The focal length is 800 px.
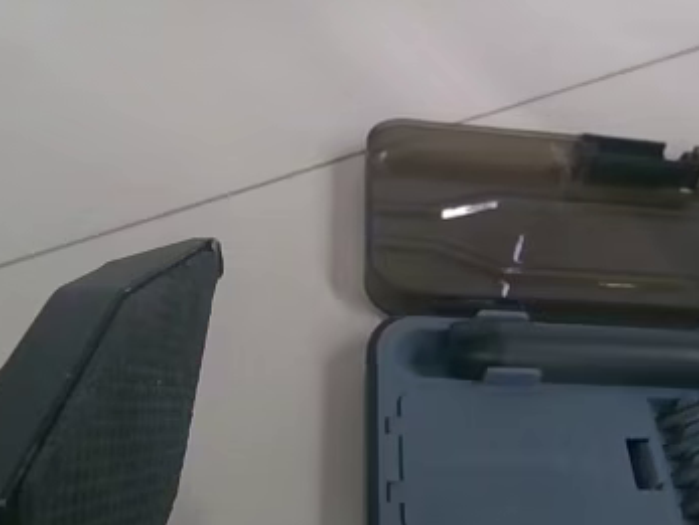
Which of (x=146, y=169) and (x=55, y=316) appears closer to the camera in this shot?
(x=55, y=316)

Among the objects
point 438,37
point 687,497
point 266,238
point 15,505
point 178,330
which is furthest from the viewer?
point 438,37

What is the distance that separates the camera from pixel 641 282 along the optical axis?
23.7 cm

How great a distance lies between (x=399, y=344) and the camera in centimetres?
21.3

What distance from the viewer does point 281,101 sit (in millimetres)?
294

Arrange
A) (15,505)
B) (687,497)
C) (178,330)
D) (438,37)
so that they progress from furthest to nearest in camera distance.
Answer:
(438,37) → (687,497) → (178,330) → (15,505)

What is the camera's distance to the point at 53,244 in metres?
0.239

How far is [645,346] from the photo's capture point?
213mm

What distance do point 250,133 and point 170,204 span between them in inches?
1.71

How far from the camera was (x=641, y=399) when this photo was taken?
0.684 ft

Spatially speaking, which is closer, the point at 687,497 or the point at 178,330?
the point at 178,330

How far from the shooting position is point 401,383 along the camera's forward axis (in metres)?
0.205

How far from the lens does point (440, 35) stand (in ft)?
1.101

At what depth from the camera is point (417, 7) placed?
35.0 cm

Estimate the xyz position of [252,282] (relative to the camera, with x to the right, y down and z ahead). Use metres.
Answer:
(-0.028, 0.006, 0.236)

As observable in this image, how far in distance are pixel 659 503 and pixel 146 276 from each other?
154 mm

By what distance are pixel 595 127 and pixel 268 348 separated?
0.525 ft

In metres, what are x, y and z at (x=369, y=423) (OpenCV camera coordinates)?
(0.005, 0.040, 0.200)

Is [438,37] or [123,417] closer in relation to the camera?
[123,417]

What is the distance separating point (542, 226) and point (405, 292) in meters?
0.055

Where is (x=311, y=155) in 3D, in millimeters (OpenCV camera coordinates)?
(-13, -37, 275)

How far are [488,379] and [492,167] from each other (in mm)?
88
